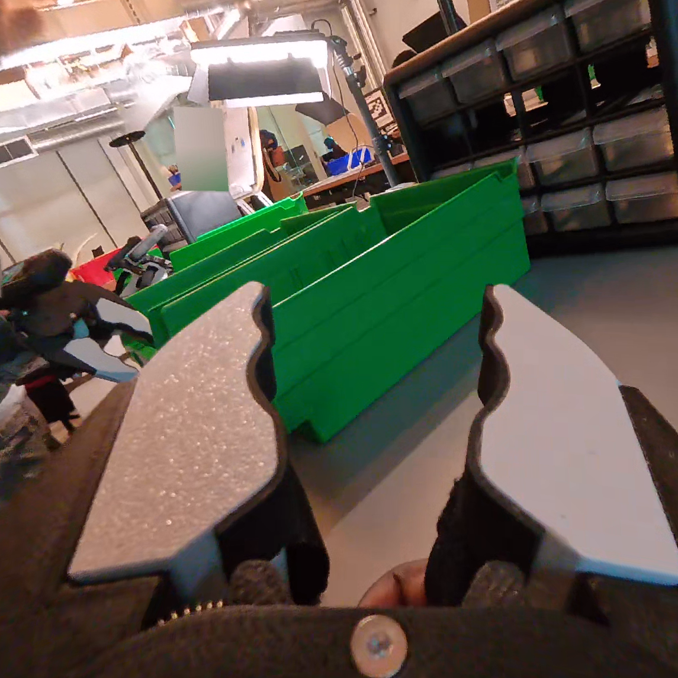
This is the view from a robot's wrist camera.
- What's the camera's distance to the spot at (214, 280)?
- About 18.8 in.
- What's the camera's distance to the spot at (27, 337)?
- About 21.5 in.
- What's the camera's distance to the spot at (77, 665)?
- About 2.2 in.
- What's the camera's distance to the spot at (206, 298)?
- About 18.5 in.
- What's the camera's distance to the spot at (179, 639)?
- About 2.1 in.
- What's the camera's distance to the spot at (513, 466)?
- About 2.9 in.
